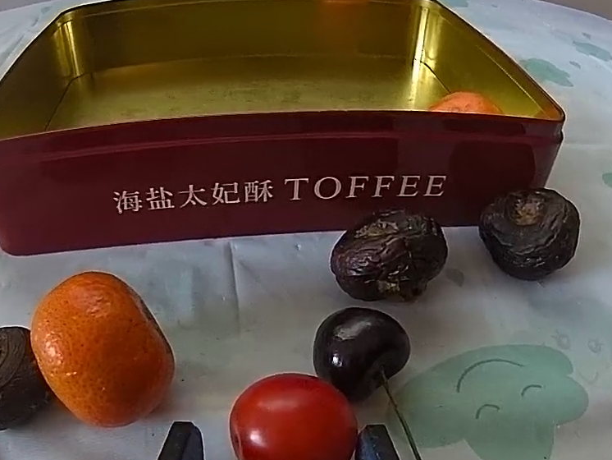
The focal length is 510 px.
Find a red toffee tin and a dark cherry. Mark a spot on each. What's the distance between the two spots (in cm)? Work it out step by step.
Red toffee tin: at (258, 194), depth ≈ 17.6 cm
Dark cherry: at (361, 350), depth ≈ 13.5 cm
Gap in the image plane ≈ 5.9 cm
Depth gap = 17.6 − 13.5 = 4.1 cm
Total distance = √(gap in the image plane² + depth gap²) = √(5.9² + 4.1²) = 7.2 cm
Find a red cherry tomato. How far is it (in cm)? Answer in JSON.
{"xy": [293, 432], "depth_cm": 11.0}
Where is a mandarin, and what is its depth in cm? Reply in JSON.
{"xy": [102, 350], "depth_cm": 11.6}
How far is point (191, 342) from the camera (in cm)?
15.8
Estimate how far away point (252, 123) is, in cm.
15.6
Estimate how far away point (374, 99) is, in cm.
26.6
